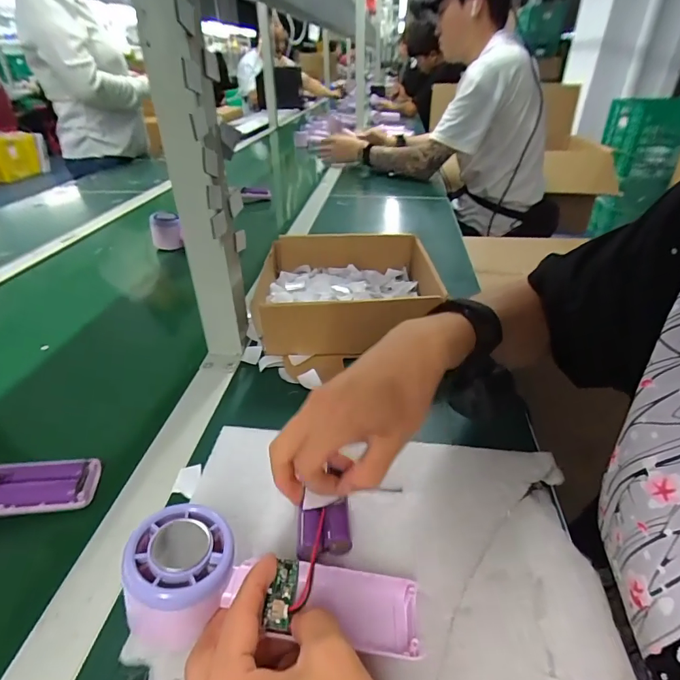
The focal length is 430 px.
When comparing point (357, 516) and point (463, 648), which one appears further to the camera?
point (357, 516)

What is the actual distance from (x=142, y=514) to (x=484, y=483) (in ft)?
0.87

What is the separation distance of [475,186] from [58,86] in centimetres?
124.8

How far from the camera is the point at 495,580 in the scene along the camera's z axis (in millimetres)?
271

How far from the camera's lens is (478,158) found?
1222mm

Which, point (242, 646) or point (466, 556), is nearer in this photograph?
point (242, 646)

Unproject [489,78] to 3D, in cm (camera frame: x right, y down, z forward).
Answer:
(39.8, -69.5, 113.7)

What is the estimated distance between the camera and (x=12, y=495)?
0.32m

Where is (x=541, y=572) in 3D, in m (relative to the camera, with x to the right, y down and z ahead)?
(0.129, 0.148, 0.273)

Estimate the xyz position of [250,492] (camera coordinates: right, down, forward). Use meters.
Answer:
(-0.069, 0.117, 0.328)

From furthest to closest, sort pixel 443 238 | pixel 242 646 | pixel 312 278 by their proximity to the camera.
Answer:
pixel 443 238, pixel 312 278, pixel 242 646

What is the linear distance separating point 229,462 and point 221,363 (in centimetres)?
15.1

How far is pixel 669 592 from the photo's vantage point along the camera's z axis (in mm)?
212

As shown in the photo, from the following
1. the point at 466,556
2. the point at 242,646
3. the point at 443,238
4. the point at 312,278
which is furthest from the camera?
the point at 443,238

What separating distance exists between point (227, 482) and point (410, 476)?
144 mm

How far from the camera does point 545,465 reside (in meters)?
0.35

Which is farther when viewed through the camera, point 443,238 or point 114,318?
point 443,238

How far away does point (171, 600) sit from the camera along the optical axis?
8.22 inches

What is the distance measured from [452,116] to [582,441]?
867 millimetres

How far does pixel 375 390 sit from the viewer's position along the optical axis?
26.5 centimetres

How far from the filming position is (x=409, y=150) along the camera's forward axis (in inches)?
46.46

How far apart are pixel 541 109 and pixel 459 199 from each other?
0.33 m

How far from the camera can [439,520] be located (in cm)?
30.8
